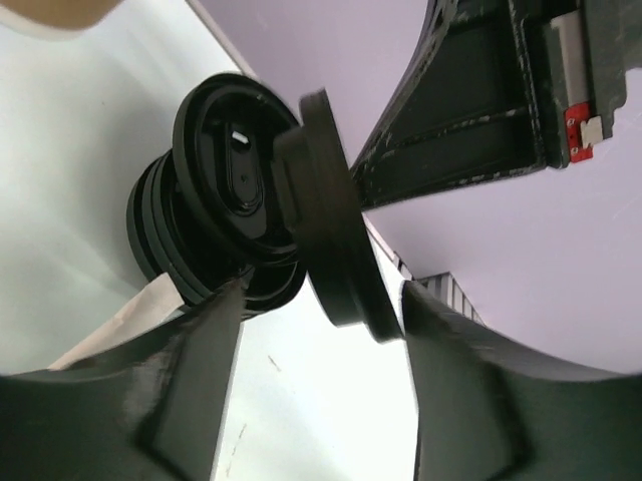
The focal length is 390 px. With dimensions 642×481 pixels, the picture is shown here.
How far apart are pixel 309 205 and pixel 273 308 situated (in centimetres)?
8.8

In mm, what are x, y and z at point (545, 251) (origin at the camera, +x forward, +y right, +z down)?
(433, 245, 8)

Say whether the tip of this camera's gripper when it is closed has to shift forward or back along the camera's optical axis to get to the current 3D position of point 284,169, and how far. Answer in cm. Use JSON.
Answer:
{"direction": "back", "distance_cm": 4.1}

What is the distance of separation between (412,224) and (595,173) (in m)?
0.179

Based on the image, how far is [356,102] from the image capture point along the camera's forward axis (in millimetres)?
360

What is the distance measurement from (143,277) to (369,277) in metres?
0.118

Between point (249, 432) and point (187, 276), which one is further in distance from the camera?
point (249, 432)

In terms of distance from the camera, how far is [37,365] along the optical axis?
0.449 feet

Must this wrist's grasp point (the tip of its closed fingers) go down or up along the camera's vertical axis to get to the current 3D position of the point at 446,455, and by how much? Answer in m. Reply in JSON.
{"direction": "down", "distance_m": 0.034}

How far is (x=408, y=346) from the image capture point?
0.441 ft

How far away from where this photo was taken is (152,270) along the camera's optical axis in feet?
0.510

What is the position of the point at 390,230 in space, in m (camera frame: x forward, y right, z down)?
(0.460, 0.078, -0.015)

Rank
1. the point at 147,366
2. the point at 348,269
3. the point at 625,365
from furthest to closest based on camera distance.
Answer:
1. the point at 625,365
2. the point at 348,269
3. the point at 147,366

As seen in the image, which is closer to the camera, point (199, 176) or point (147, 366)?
point (147, 366)

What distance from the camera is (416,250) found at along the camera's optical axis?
47.4cm

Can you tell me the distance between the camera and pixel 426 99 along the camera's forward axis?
0.152 metres

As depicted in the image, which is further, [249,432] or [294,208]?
[249,432]

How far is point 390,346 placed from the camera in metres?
0.334

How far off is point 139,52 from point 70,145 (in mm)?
77

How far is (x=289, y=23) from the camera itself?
326 mm

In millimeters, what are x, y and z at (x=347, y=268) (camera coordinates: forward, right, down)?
(105, 6, 7)

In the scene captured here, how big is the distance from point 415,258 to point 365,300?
1.272 feet

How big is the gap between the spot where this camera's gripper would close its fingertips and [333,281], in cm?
4.0

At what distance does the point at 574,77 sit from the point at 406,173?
2.57 inches

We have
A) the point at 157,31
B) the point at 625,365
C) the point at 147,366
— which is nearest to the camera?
the point at 147,366

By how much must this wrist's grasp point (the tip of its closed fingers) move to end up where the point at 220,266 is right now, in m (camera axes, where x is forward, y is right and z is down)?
(0.011, -0.041, -0.009)

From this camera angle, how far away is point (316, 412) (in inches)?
9.48
